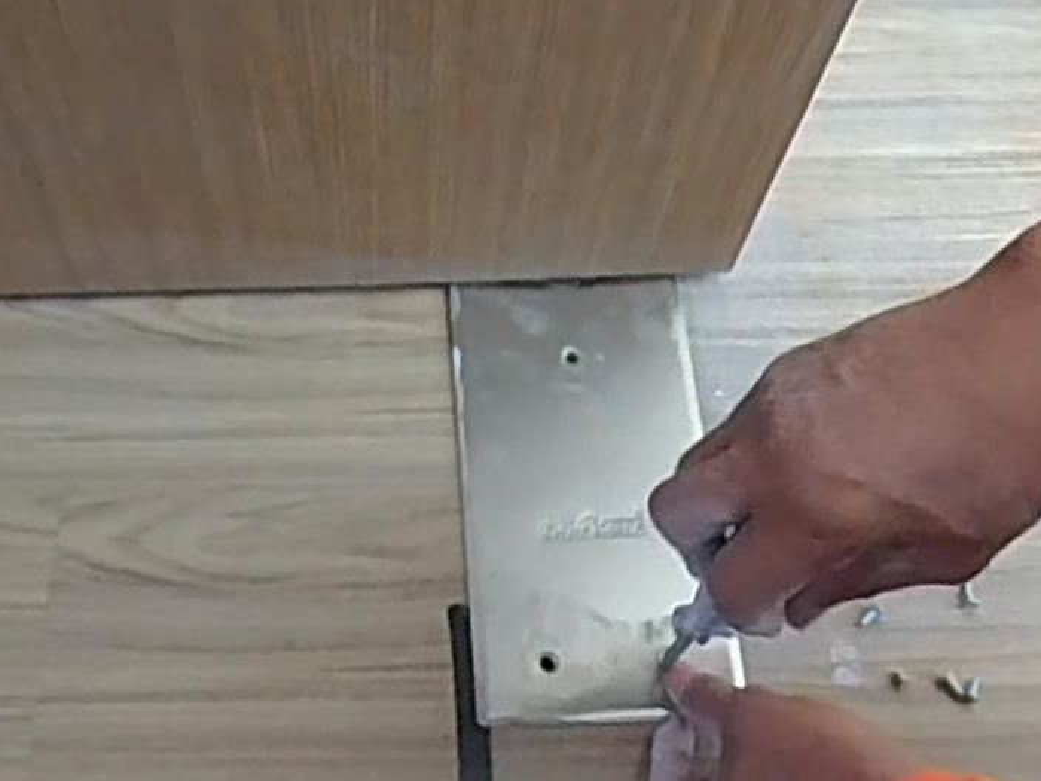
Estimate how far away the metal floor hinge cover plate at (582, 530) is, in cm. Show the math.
Edge pixels: (571, 284), (593, 721)
Actual size: about 22.6 cm
Size in pixels = sqrt((593 - 571)^2 + (721 - 284)^2) = 438 px
Focal length: about 1180 px
Depth = focal length * actual size / size in pixels = 1180 * 22.6 / 438 = 60.9 cm
